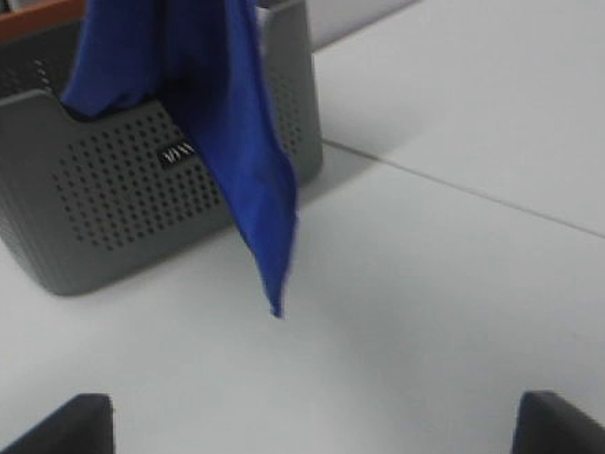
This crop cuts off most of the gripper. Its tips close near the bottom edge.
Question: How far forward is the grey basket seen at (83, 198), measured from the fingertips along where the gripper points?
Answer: It's 37.6 centimetres.

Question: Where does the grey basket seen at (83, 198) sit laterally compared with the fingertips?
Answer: Estimate: 15.4 centimetres left.

